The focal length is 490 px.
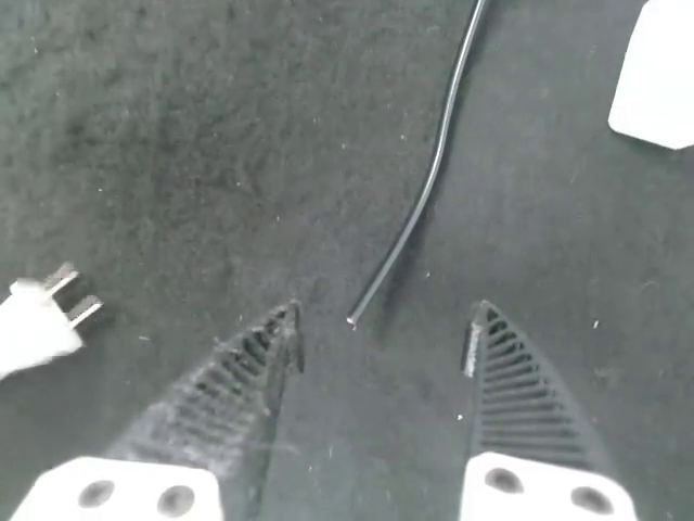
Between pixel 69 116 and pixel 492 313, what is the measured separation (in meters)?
0.150

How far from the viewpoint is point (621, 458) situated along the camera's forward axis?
0.165 meters

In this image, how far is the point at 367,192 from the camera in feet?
0.550

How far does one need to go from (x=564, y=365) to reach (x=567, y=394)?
80 millimetres

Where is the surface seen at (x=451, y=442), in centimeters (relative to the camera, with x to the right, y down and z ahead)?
(3.7, 6.3, 16.4)

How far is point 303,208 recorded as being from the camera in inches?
6.58

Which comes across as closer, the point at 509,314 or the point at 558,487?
the point at 558,487

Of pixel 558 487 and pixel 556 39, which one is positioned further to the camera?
pixel 556 39

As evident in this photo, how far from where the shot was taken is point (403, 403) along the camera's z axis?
16.4 cm

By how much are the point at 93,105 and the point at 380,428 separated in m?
0.145

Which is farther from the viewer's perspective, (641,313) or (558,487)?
(641,313)

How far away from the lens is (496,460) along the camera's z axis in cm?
7.6

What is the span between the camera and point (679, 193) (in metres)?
0.170

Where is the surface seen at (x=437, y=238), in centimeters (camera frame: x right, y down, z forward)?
(3.3, -0.5, 16.7)

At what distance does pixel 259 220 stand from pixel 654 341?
139 millimetres

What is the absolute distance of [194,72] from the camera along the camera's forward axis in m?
0.169

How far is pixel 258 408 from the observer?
3.69 inches

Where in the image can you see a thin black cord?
(428, 187)
